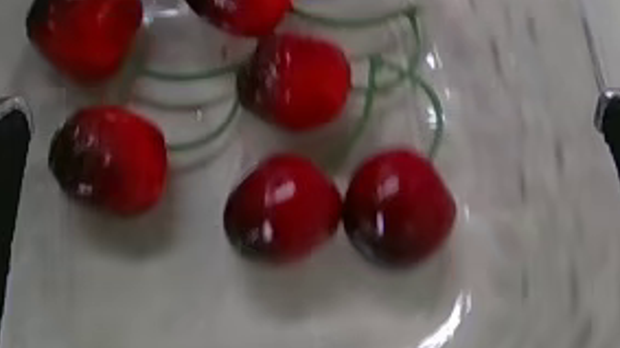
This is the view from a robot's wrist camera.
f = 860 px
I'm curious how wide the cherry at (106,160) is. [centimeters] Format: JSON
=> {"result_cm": 3.2}
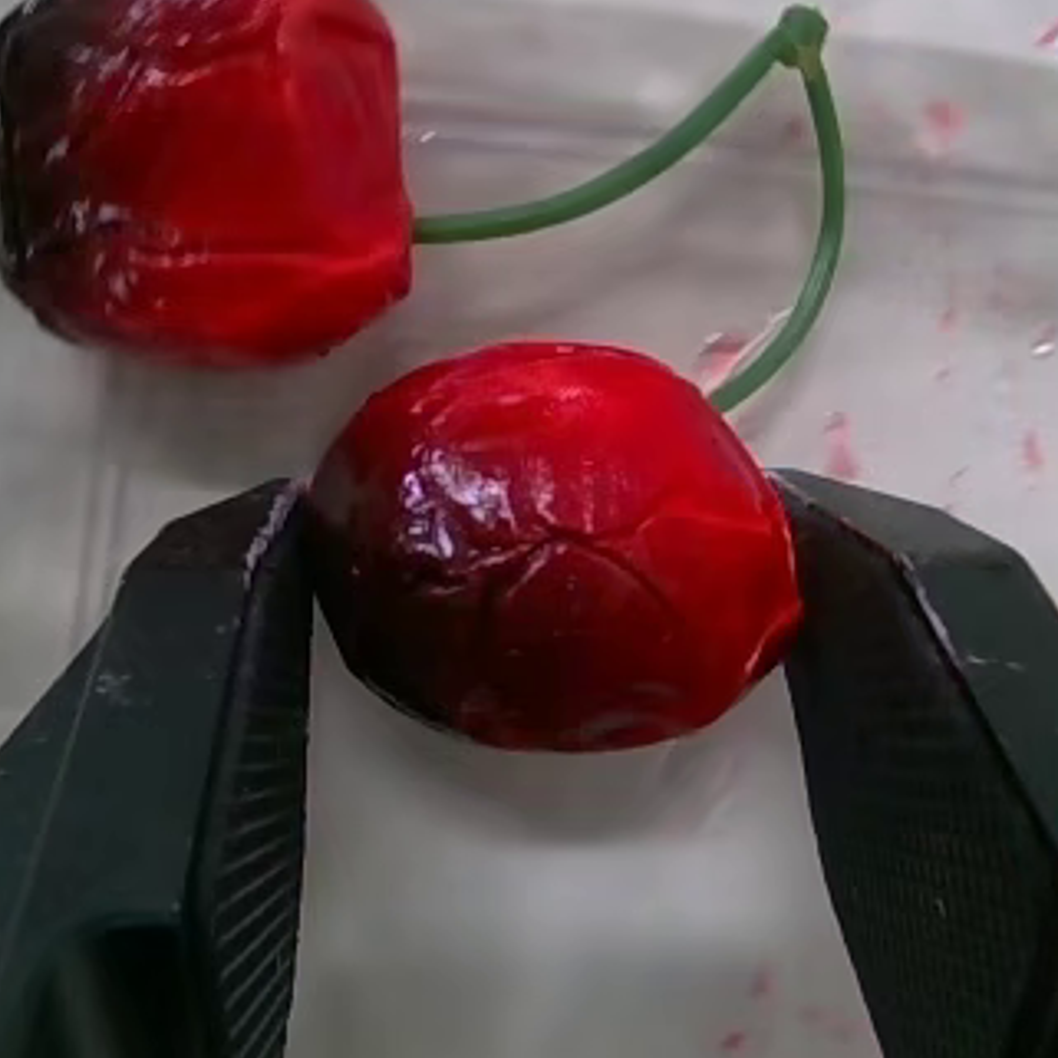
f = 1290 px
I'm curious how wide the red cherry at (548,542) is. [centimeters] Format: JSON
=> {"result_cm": 3.1}
